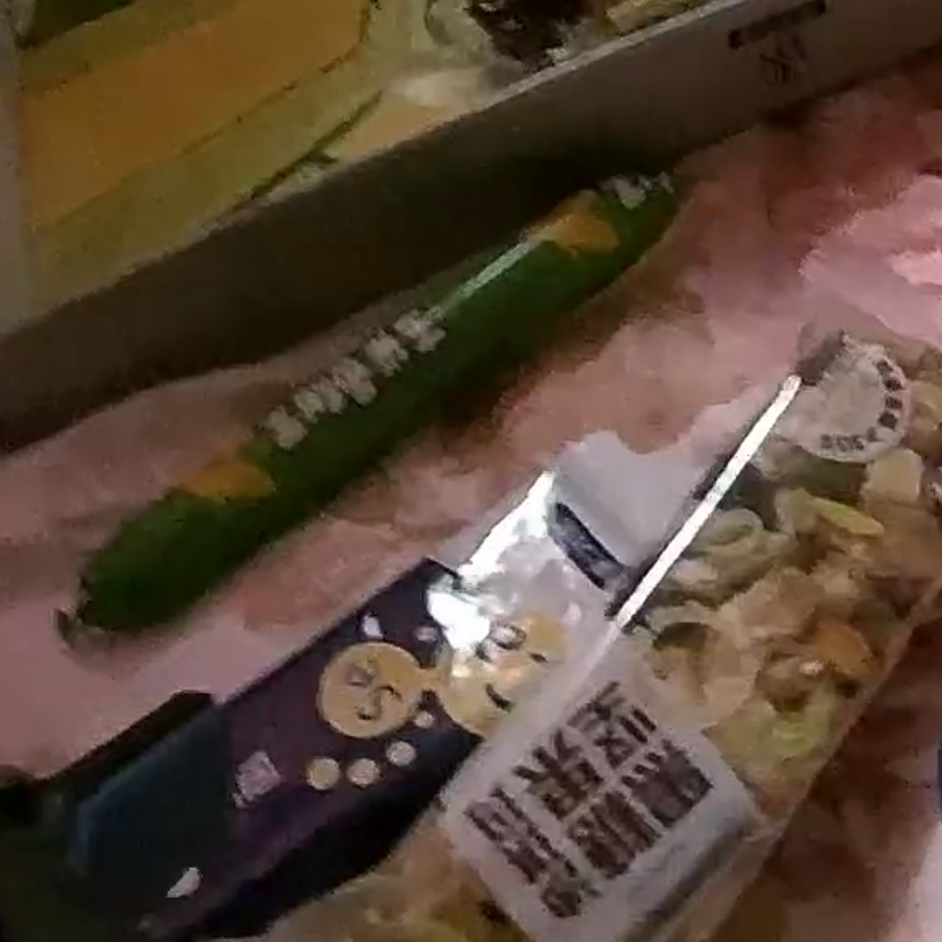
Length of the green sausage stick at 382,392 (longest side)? about 14.5 cm
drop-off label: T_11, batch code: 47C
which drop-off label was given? T_11
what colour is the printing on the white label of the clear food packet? dark brown
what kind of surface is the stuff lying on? a pinkish, crumpled-looking surface
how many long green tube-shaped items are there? There is one.
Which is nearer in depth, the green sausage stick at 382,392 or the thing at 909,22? the green sausage stick
